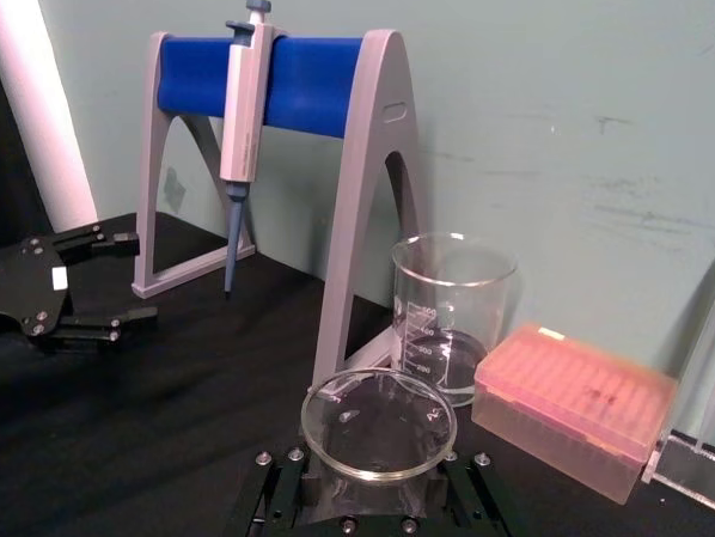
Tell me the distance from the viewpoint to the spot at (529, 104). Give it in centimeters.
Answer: Around 34.7 cm
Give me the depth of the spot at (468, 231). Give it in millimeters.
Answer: Around 416 mm
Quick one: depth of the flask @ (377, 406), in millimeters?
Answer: Around 159 mm
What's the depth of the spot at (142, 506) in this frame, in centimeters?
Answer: Around 29.5 cm
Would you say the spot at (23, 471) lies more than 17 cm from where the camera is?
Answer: Yep
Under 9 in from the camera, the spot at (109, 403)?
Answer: Nope
